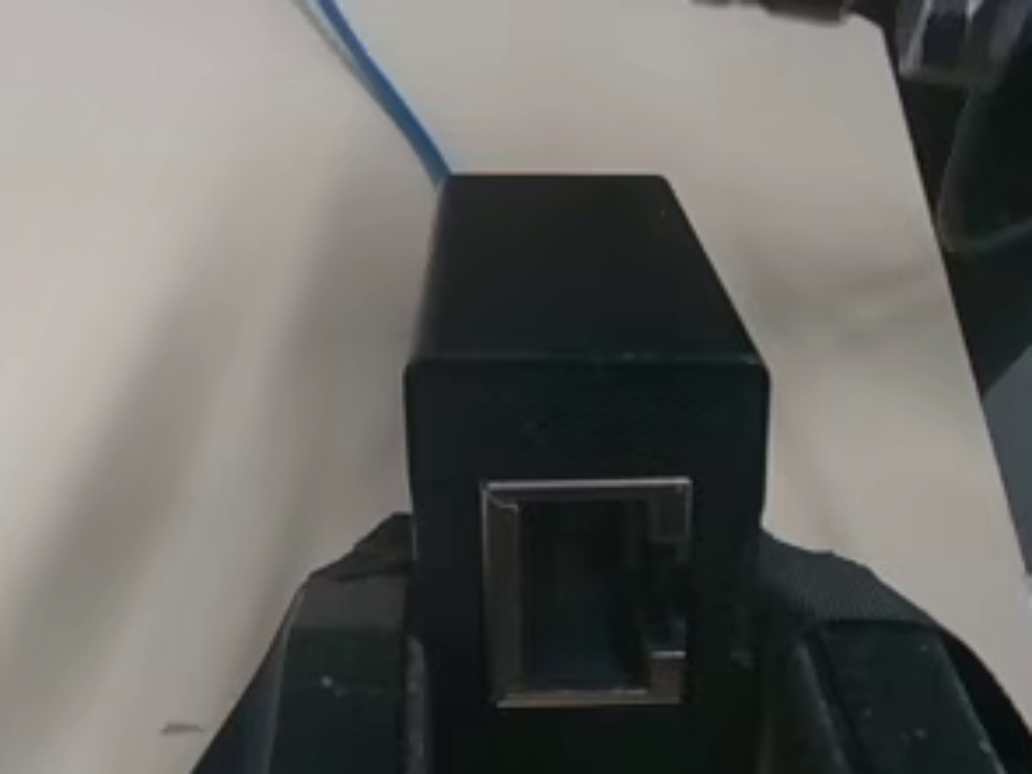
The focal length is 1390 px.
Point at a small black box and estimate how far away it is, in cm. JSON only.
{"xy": [585, 387], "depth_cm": 7.7}
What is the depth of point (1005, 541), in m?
0.32
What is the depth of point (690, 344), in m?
0.08
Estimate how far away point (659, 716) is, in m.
0.08
